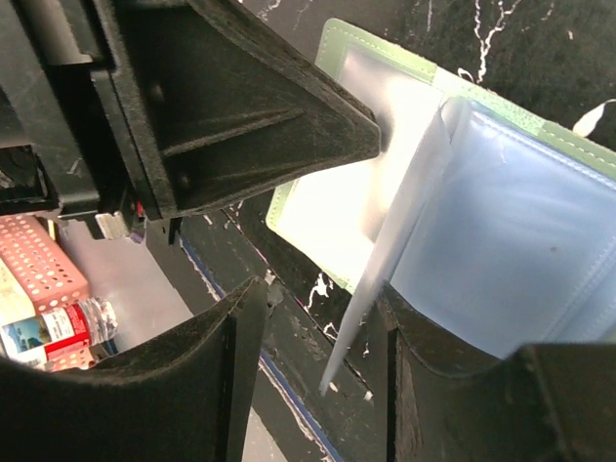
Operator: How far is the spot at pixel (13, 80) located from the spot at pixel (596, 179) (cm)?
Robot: around 15 centimetres
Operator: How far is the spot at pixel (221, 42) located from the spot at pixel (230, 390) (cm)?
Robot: around 9 centimetres
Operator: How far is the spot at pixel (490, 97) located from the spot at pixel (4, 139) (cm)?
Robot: around 15 centimetres
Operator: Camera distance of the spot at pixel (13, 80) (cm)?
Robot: around 10 centimetres
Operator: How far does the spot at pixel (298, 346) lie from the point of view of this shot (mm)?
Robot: around 258 millimetres
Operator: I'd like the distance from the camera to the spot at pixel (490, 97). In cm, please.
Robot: around 13 centimetres
